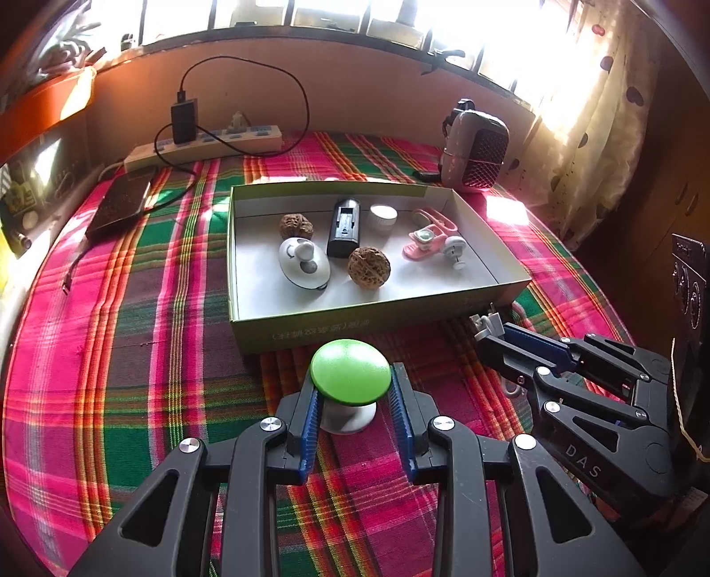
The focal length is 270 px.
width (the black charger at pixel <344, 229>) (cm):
2.3
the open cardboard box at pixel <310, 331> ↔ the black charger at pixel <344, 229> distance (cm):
10.0
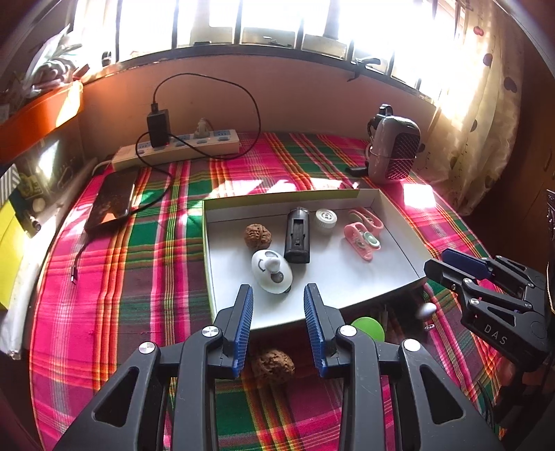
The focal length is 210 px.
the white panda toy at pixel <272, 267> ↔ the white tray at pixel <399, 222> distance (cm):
18.5
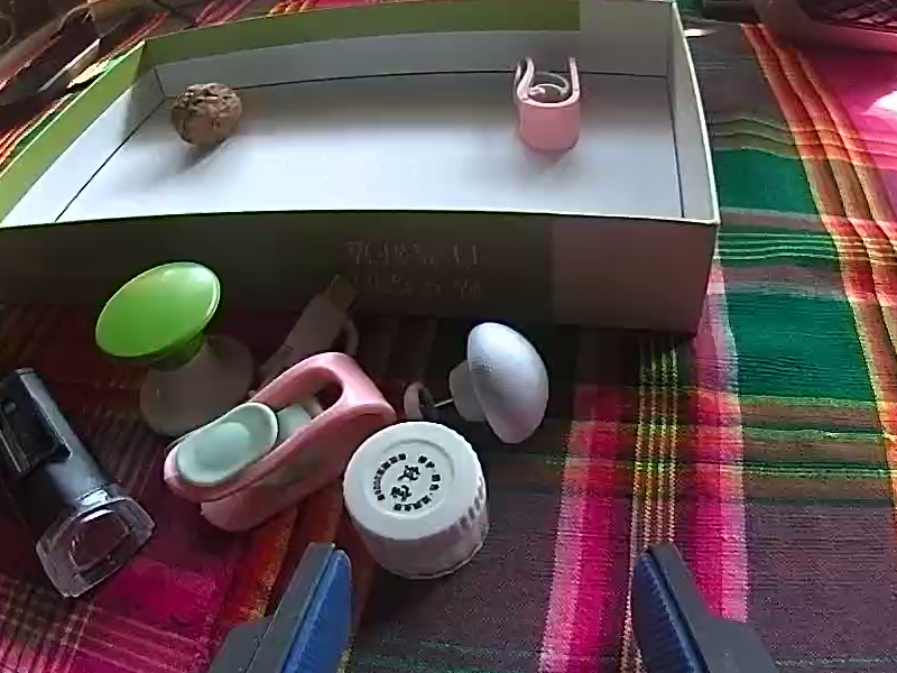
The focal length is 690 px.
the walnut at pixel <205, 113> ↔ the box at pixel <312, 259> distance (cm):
12.1
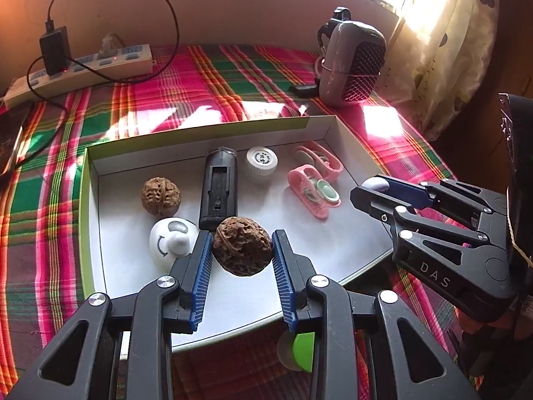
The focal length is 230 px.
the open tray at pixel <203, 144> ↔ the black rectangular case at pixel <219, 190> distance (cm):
5.2
